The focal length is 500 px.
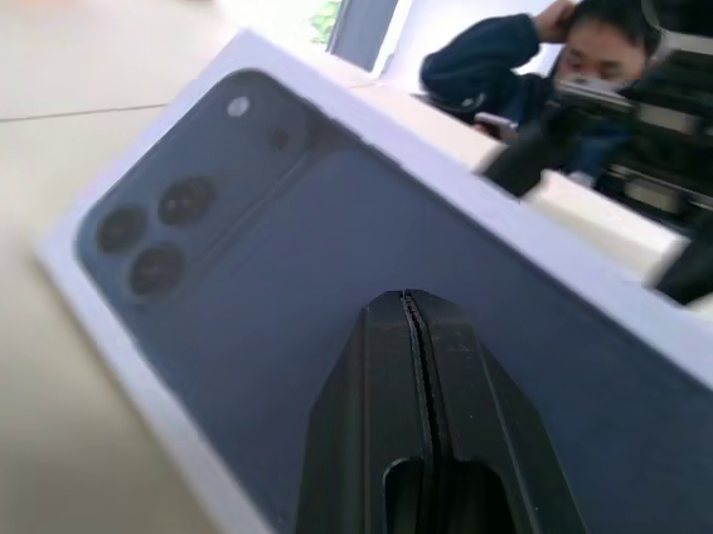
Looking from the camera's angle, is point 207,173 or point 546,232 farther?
point 207,173

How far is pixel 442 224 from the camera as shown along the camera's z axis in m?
0.111

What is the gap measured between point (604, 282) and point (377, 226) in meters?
0.049

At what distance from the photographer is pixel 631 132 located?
0.586 ft

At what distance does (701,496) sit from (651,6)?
0.150 m

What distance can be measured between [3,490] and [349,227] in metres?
0.090

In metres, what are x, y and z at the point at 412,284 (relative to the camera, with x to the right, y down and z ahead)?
(0.012, 0.004, 0.107)

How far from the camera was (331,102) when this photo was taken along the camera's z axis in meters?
0.136

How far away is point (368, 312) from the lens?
0.082 m

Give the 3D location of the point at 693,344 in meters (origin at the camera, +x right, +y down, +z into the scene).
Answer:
(0.062, 0.014, 0.090)

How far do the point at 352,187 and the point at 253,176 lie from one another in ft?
0.091

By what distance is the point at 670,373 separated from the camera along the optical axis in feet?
0.287

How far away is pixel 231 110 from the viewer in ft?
0.467

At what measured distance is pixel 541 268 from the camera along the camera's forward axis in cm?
10.1

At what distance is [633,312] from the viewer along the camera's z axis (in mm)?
94

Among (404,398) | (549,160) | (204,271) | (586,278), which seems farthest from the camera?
(549,160)

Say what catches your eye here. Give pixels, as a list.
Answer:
- person [548, 48]

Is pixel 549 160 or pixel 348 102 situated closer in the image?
pixel 348 102
